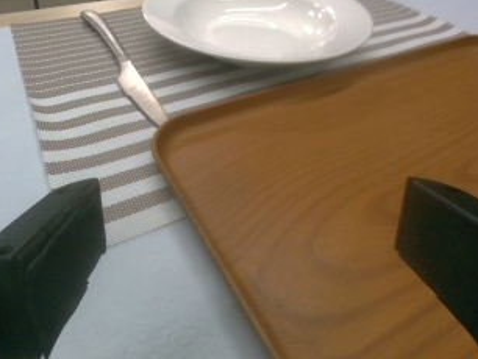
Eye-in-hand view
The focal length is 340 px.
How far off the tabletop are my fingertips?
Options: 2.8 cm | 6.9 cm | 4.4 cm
6.9 cm
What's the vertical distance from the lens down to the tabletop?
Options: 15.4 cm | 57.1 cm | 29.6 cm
15.4 cm
